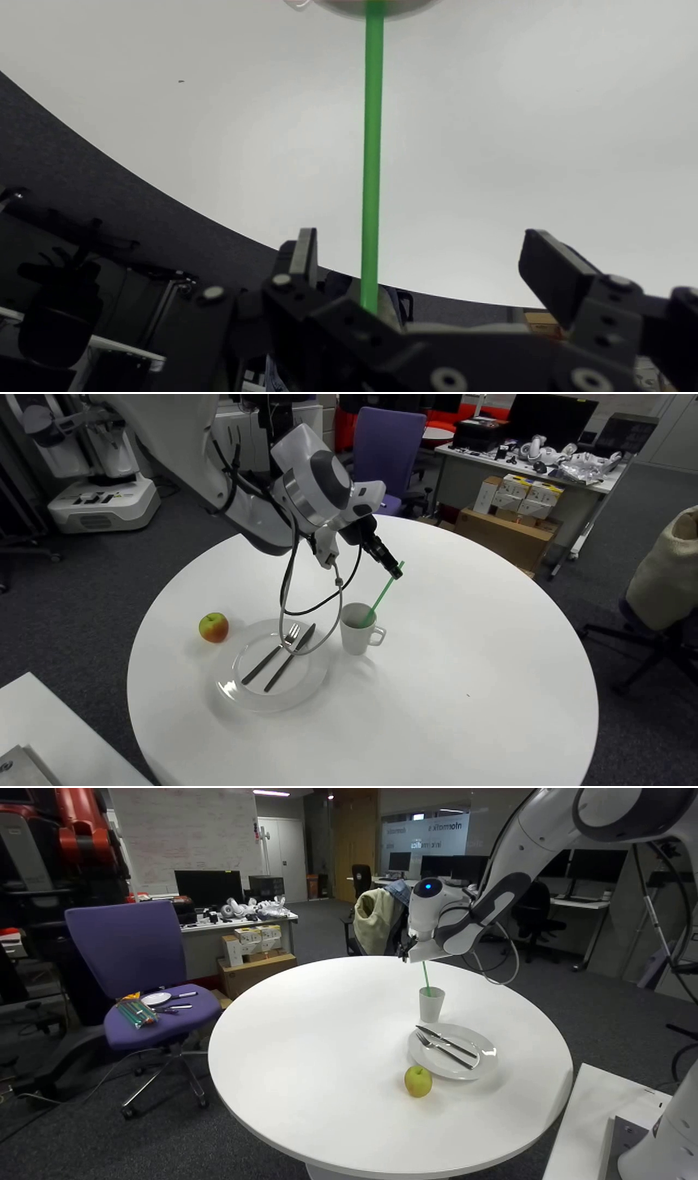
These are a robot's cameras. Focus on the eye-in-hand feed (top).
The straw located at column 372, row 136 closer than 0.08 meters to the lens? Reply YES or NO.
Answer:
NO
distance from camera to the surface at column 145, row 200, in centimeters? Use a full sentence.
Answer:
From the viewpoint of this photo, the surface at column 145, row 200 is 250.0 centimeters away.
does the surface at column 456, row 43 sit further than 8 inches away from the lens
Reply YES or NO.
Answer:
YES
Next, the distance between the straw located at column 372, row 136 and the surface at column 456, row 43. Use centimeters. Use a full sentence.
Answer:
Measured in 3D, the distance from the straw located at column 372, row 136 to the surface at column 456, row 43 is 18.3 centimeters.
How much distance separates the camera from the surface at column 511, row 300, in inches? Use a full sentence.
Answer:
Seen from the camera, the surface at column 511, row 300 lies at a depth of 27.1 inches.
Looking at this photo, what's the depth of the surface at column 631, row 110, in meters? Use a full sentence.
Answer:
The range from the camera to the surface at column 631, row 110 is 0.311 meters.
